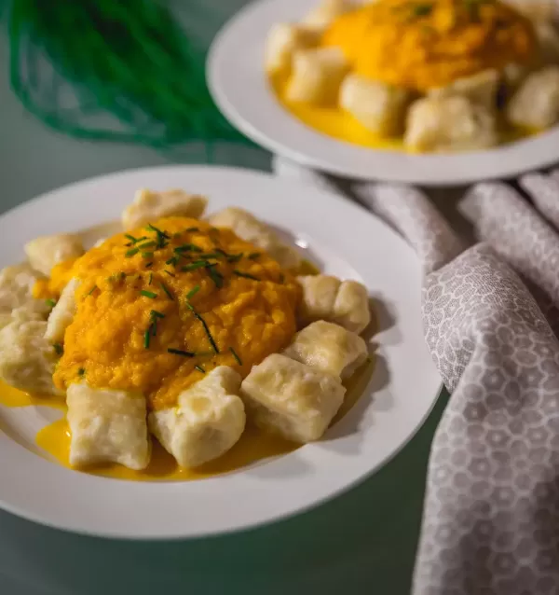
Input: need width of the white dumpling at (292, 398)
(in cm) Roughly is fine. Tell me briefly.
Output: Side to side, the width of the white dumpling at (292, 398) is about 4 cm.
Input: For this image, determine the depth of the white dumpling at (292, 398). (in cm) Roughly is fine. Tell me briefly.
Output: Along the camera's viewing axis, the white dumpling at (292, 398) is 52 cm out.
